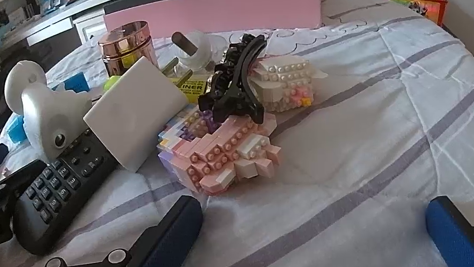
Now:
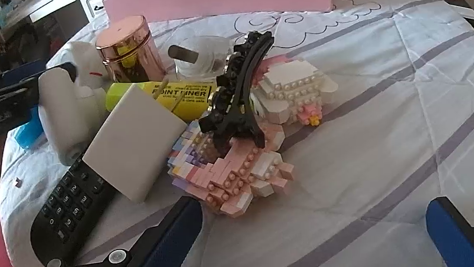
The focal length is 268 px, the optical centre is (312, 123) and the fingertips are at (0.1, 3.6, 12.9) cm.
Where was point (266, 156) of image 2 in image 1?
[254, 137]
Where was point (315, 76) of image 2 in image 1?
[306, 63]
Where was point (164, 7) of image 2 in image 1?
[162, 24]
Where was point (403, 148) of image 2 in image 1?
[393, 130]
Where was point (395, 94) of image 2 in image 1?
[383, 88]
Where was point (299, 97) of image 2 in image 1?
[292, 79]
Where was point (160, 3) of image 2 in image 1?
[158, 19]
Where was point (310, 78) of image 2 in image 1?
[301, 64]
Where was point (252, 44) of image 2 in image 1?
[247, 44]
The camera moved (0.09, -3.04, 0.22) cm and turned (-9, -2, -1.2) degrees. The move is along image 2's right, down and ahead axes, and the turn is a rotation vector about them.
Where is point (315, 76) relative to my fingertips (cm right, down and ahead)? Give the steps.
Match in image 1: (306, 63)
Lens distortion: small
Without the rotation = (306, 63) rotated by (9, 2, 1.2) degrees = (317, 17)
Disparity in y = 17 - 76 = -59 px
Pixels from centre = 17 - 123 = -106 px
Depth = (focal length × move down - pixels from centre × move ahead) / disparity = (268 × (-3.04) - (-106) × 0.22) / (-59) = (-814.72 - (-23.32)) / (-59) = -791.4 / (-59) = 13.4 cm
Right of the camera = (x - centre x) × depth / focal length = (315 - 312) × 13.4 / 268 = 0.2 cm
Down from the camera = (y - centre y) × depth / focal length = (76 - 123) × 13.4 / 268 = -2.4 cm
From the fingertips = (right, down, depth) - fingertips = (0.2, -2.4, 13.4) - (0.1, 3.6, 12.9) = (0.1, -6.0, 0.5) cm
Would the fingertips close on that exact spot? no
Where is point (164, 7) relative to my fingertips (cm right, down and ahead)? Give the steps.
Match in image 1: (162, 24)
Lens distortion: too large to triangulate
Estimated depth ≈ 24.3 cm
Right of the camera ≈ -16.3 cm
Down from the camera ≈ -12.8 cm
From the fingertips = (right, down, depth) - fingertips = (-16.3, -12.8, 24.3) - (0.1, 3.6, 12.9) = (-16.4, -16.4, 11.4) cm
Would the fingertips close on that exact spot? no
